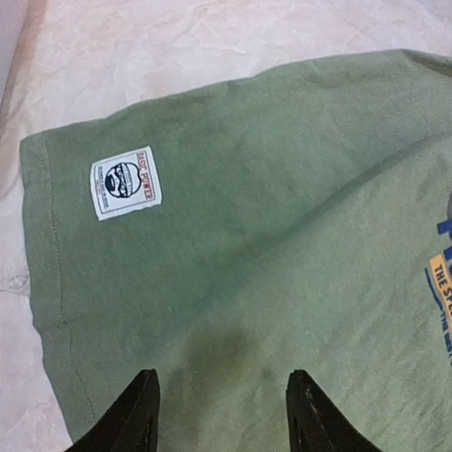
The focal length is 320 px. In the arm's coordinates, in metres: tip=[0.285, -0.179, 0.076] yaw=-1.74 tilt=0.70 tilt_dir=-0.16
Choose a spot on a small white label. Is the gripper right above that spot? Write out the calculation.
Small white label: pixel (124, 179)
Where the gripper would land: (223, 353)
Error right in the picture ≈ -0.061 m
Error up in the picture ≈ 0.101 m
Picture right, in the arm's axes = (cos(yaw), sin(yaw)) = (cos(-1.74), sin(-1.74)) = (-0.168, -0.986)
Picture up, in the arm's axes = (-sin(yaw), cos(yaw)) = (0.986, -0.168)
Move = error right * picture right + error up * picture up = -0.061 * (-0.168, -0.986) + 0.101 * (0.986, -0.168) = (0.110, 0.043) m
New position = tip + move = (0.285, -0.179) + (0.110, 0.043) = (0.395, -0.136) m
Distance to move = sqrt(0.110^2 + 0.043^2) = 0.118 m
Lined up (within 0.02 m)? 0.118 >= 0.02, so no
